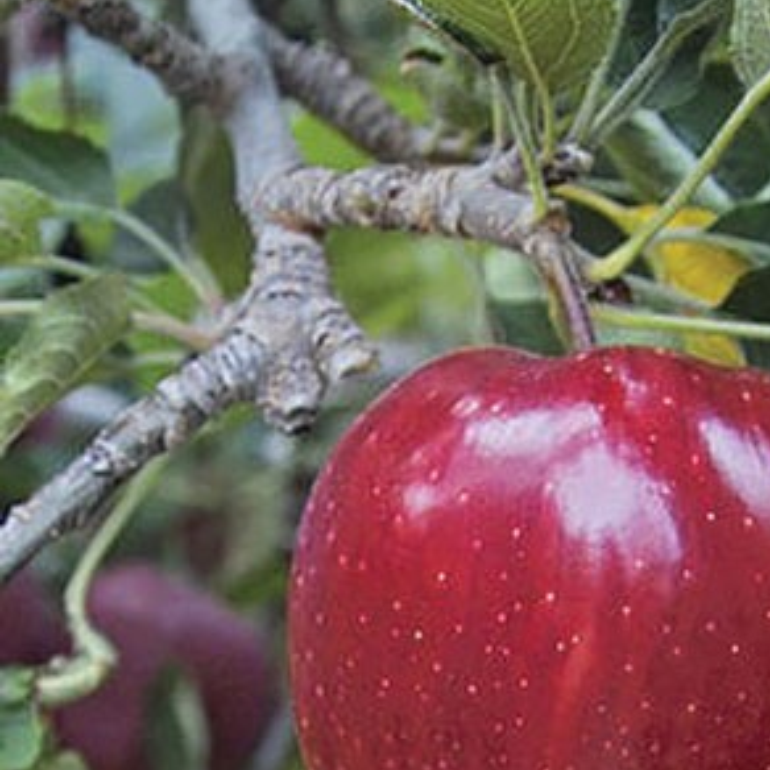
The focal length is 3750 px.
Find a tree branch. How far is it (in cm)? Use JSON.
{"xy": [344, 98], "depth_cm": 53.6}
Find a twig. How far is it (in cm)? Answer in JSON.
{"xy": [441, 214], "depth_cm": 45.7}
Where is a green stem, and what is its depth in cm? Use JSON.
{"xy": [75, 605], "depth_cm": 49.9}
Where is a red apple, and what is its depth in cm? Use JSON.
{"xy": [607, 692], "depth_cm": 42.7}
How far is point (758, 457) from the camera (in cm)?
43.5
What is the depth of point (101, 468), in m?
0.438
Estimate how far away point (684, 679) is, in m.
0.428
